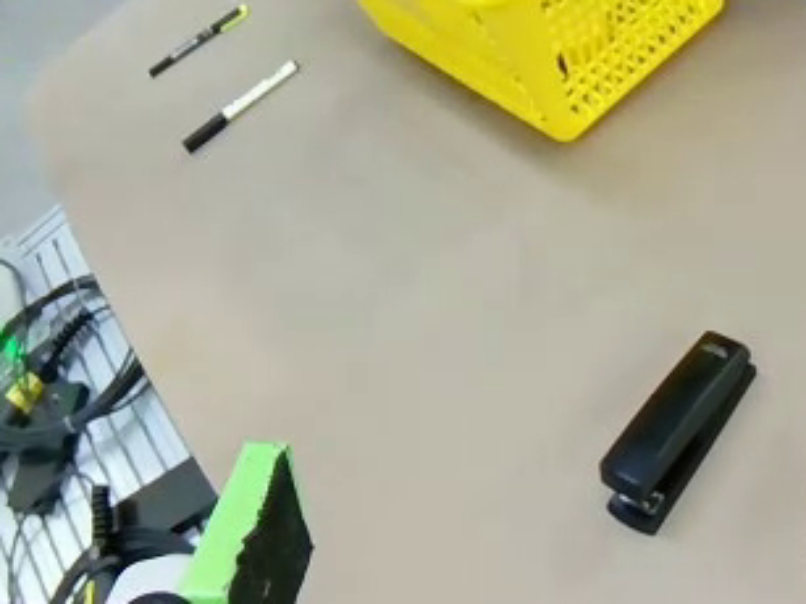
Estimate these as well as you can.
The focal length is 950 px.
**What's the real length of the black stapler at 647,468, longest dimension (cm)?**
11.8 cm.

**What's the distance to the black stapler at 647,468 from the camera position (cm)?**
49.1 cm.

